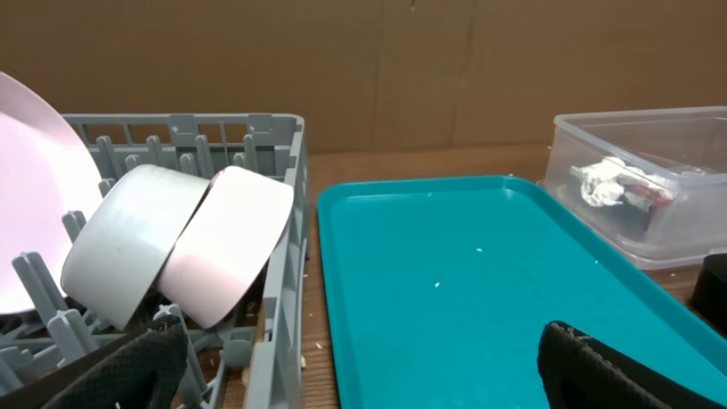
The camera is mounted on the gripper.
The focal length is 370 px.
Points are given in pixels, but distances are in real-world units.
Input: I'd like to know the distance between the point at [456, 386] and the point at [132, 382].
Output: 236 millimetres
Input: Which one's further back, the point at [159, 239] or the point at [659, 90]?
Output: The point at [659, 90]
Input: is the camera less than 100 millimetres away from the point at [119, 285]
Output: Nope
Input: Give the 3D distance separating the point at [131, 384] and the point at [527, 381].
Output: 269 millimetres
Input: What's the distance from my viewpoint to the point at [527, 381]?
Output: 265 millimetres
